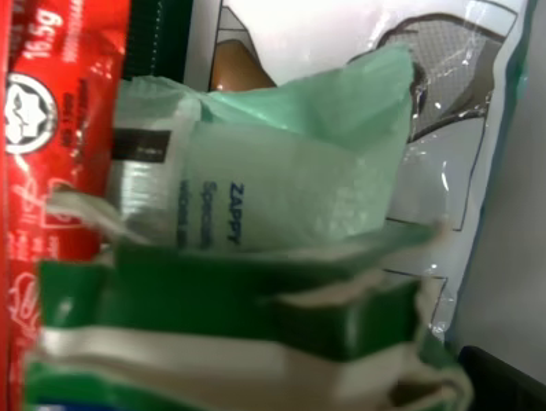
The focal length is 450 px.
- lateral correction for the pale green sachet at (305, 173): right
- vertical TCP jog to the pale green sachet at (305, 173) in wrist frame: 5cm up
